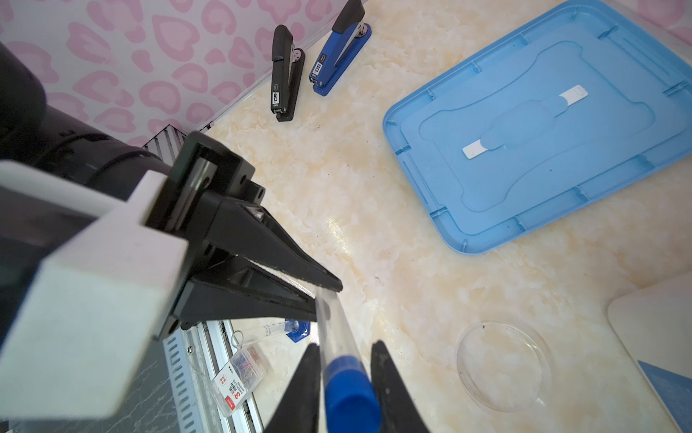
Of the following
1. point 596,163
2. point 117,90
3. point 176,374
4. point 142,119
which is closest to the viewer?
point 596,163

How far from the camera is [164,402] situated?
0.38m

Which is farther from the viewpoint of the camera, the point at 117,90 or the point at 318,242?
the point at 117,90

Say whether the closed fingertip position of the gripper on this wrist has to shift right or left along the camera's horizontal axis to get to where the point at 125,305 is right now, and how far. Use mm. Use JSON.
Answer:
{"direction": "left", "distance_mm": 43}

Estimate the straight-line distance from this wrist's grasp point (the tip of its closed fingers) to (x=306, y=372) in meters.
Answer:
0.02

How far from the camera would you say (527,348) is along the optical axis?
27.4cm

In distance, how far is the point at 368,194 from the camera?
1.236 ft

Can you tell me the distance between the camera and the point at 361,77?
1.435 ft

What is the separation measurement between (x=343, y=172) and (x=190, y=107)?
0.41 m

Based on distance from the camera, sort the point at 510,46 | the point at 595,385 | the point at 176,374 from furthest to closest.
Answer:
the point at 176,374 > the point at 510,46 > the point at 595,385

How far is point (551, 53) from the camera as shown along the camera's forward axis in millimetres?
344

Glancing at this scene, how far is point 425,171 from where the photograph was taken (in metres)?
0.35

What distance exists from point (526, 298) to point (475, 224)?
0.10 m

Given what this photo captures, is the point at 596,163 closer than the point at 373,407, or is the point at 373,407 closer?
the point at 373,407

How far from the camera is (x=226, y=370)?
0.34 metres

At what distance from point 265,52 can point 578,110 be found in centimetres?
57.1

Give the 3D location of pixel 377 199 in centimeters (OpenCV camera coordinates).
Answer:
(5.1, -2.5, 37.0)

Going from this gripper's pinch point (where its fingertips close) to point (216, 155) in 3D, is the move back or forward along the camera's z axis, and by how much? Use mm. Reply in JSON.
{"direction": "forward", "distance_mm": 27}

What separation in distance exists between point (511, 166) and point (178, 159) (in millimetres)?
367

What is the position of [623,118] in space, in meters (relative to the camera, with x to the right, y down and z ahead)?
(0.345, -0.115, 0.298)

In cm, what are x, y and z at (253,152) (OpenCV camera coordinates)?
(-17.5, -11.7, 46.7)

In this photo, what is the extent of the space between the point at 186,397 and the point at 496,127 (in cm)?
59.5

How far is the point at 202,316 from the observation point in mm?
120

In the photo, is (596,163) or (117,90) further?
(117,90)

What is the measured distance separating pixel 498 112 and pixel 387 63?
20.2 cm

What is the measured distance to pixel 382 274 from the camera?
1.116 feet

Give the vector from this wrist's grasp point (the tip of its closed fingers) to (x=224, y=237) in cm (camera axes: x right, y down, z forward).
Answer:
(-5.7, -4.1, 2.4)
